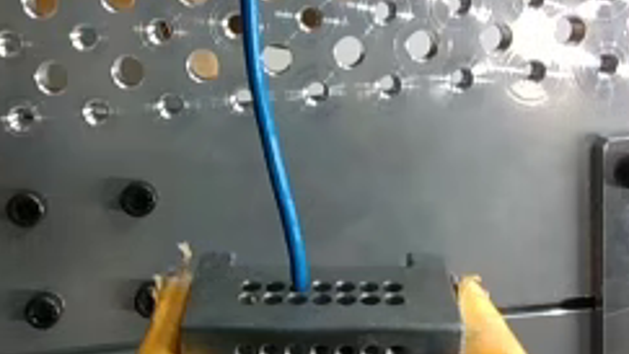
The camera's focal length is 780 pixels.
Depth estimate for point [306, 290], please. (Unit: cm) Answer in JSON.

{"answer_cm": 11.7}

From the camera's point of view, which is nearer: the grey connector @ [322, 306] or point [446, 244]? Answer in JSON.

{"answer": "grey connector @ [322, 306]"}

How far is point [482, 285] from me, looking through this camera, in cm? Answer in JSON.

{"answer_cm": 22.9}

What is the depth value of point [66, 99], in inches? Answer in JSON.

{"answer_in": 8.3}

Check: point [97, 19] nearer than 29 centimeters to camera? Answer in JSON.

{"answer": true}

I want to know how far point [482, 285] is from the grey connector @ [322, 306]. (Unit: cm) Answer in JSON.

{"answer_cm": 12.7}

